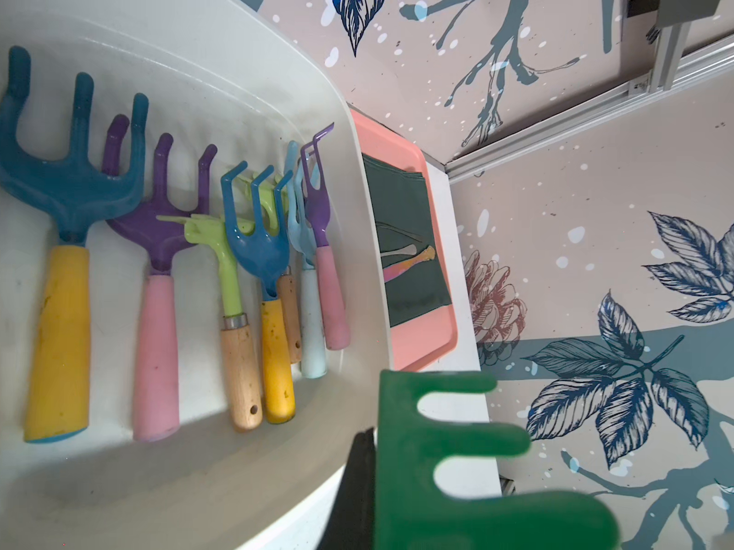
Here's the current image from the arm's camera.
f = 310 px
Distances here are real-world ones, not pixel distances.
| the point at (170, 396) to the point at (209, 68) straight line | 0.27 m |
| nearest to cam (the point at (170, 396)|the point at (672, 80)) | the point at (170, 396) |
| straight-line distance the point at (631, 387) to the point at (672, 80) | 0.53 m |
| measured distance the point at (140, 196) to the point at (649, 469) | 0.89 m |
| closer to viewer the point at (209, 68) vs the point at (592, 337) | the point at (209, 68) |
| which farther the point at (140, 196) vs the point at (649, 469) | the point at (649, 469) |
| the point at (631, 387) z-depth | 0.59 m |
